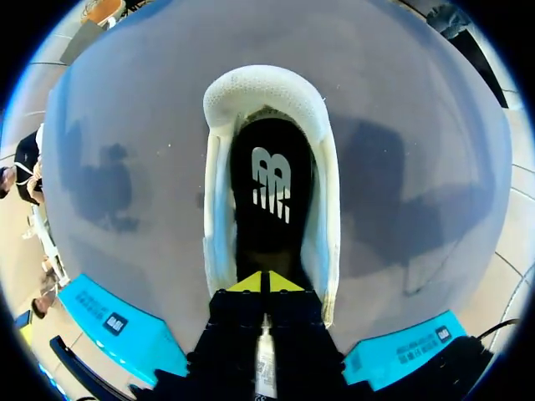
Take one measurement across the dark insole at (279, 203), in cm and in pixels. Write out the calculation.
Physical span ≈ 5.8 cm
Edge pixels: (236, 203), (309, 203)
Span in pixels = 309 − 236 = 73 px
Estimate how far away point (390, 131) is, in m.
0.145
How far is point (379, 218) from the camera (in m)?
0.173
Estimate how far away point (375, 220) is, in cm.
17.3
